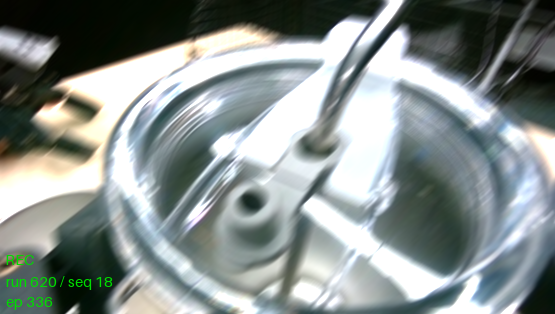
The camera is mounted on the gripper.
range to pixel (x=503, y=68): 1.7 meters
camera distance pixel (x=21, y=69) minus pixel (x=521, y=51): -1.3 meters
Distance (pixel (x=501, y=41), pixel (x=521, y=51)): 0.1 meters
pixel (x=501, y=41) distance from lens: 1.6 meters
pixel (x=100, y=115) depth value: 0.4 meters
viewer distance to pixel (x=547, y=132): 1.5 meters
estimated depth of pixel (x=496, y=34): 1.6 meters
